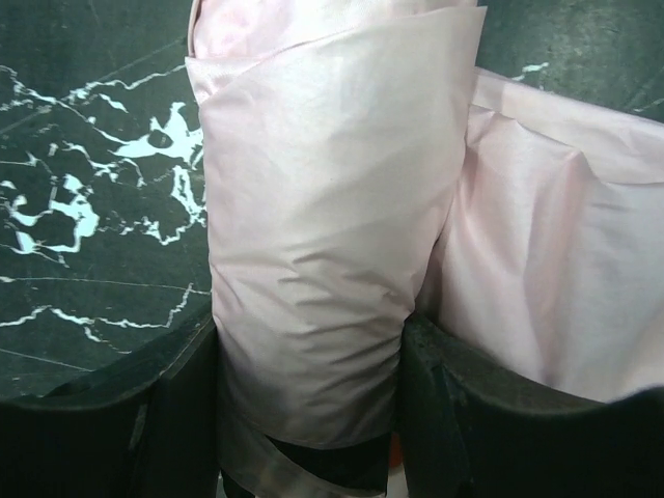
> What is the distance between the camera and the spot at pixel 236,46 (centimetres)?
The camera sees the spot at pixel 236,46 at a depth of 9.8 cm.
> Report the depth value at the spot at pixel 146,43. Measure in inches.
The spot at pixel 146,43 has a depth from the camera of 6.2 in.
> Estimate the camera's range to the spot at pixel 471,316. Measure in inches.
In camera coordinates, the spot at pixel 471,316 has a depth of 4.8 in.
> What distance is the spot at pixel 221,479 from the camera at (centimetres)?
Seen from the camera, the spot at pixel 221,479 lies at a depth of 12.9 cm.
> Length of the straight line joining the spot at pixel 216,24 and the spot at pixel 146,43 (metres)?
Straight-line distance, the spot at pixel 216,24 to the spot at pixel 146,43: 0.073 m.
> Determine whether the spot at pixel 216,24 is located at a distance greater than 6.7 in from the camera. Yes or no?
No
